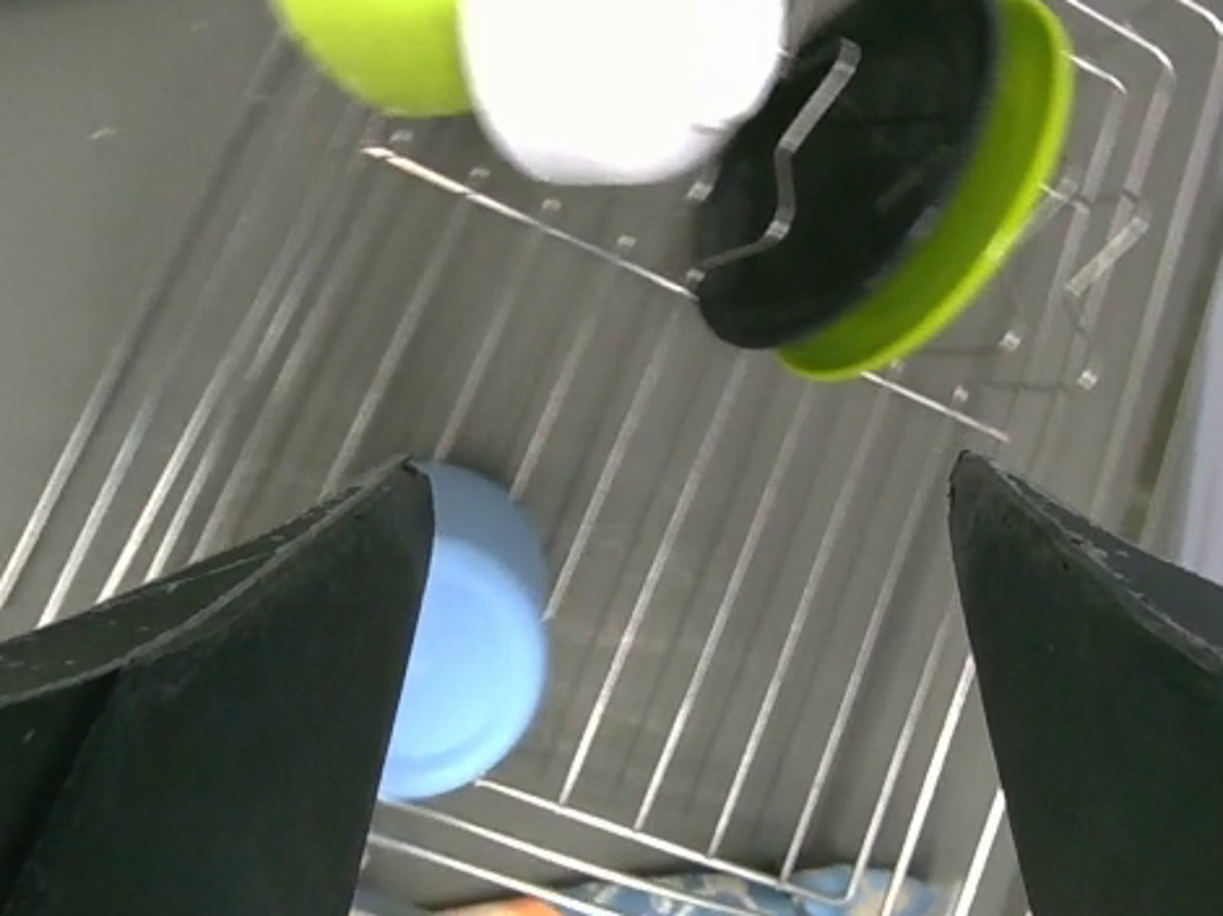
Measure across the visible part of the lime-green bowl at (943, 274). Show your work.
Real span ≈ 12.5 cm
Edge pixels: (849, 376), (1063, 31)
Span in pixels = √((1063 - 849)² + (376 - 31)²) = 406 px
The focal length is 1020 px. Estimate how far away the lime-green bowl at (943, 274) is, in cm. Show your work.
Depth = focal length × real span / span in pixels = 1020 × 12.5 / 406 = 31.4 cm
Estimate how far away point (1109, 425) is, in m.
0.46
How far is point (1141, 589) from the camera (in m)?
0.09
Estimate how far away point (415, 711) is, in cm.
23.2
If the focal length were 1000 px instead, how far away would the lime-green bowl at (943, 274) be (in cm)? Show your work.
Depth = focal length × real span / span in pixels = 1000 × 12.5 / 406 = 30.8 cm
